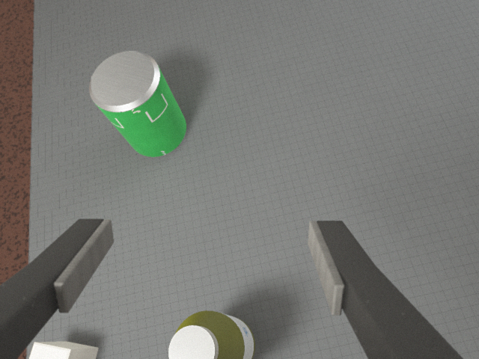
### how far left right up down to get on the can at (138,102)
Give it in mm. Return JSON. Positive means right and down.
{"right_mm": -88, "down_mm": -8}

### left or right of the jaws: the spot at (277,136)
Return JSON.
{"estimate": "right"}

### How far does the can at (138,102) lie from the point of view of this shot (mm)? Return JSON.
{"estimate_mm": 366}

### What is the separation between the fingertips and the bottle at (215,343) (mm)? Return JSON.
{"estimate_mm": 143}

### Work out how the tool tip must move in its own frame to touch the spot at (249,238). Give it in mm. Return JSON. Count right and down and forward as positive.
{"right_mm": 20, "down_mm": 137, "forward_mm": 249}

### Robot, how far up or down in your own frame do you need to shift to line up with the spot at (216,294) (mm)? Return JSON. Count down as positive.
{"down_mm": 183}

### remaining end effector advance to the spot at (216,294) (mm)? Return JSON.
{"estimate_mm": 214}

